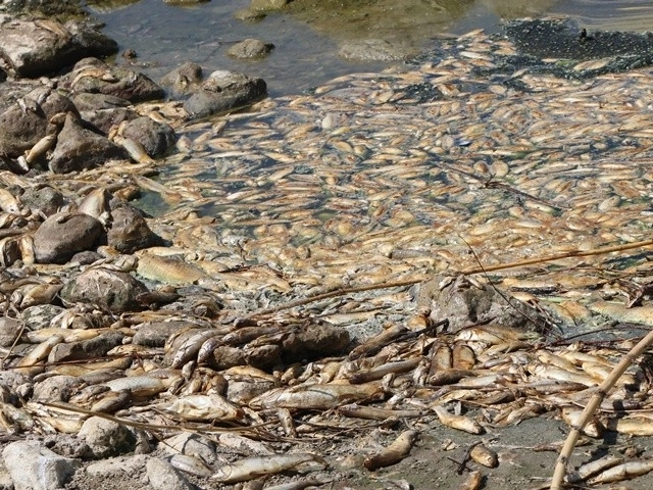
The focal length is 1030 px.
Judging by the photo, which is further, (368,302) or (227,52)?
(227,52)

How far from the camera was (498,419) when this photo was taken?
4.79 meters

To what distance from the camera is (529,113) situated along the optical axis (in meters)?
9.28

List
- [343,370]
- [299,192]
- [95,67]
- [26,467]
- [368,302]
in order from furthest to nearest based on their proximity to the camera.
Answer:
1. [95,67]
2. [299,192]
3. [368,302]
4. [343,370]
5. [26,467]

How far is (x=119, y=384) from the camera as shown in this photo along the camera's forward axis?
532 centimetres

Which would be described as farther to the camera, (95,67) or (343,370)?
(95,67)

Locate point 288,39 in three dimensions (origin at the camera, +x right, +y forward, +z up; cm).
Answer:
(-48, 1295, 258)

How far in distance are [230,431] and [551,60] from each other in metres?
7.11

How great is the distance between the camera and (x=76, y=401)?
5.20 m

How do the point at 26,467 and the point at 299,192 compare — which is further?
the point at 299,192

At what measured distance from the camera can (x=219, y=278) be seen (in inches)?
280

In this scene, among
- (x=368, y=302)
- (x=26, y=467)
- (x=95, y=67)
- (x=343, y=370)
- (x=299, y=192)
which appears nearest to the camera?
(x=26, y=467)

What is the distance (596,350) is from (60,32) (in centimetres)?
910

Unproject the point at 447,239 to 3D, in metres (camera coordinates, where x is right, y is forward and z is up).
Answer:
(0.84, 7.24, 0.04)

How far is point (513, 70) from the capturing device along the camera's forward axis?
10504 millimetres

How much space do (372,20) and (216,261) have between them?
6.67 m

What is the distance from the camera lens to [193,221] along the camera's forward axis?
815 cm

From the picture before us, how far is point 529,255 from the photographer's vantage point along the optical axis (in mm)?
6822

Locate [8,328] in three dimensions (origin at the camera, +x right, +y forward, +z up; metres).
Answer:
(-1.92, 6.20, -0.50)

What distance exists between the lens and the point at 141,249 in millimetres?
7734

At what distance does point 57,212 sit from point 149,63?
4.85 meters

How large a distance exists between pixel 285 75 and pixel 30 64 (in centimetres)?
312

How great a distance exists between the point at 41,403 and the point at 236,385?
0.97 meters
